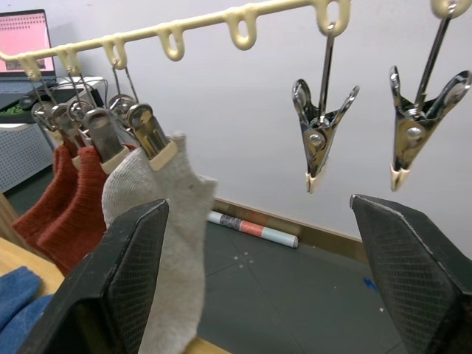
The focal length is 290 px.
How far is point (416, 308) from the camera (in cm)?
7.0
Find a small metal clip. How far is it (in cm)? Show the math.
Position in the image: (150, 134)
Opposite edges: (134, 105), (159, 151)
Size in the image = √((159 − 134)² + (151 − 105)²) = 52 px
Real size ≈ 3.3 cm
Distance from the camera = focal length × real size ÷ size in the image = 290 × 3.3 ÷ 52 = 18.4 cm
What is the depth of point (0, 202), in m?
0.436
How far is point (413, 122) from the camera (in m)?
0.150
